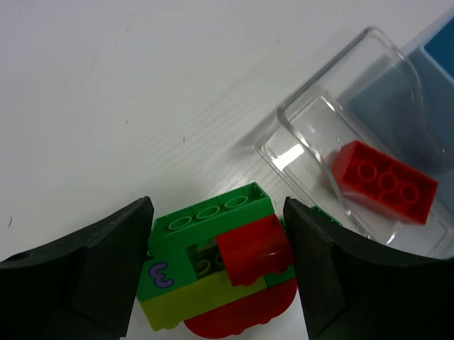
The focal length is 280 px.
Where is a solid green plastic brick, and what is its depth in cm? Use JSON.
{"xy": [221, 214], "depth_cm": 12.4}
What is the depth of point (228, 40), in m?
0.208
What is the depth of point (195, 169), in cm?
18.9
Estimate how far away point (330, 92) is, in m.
0.211
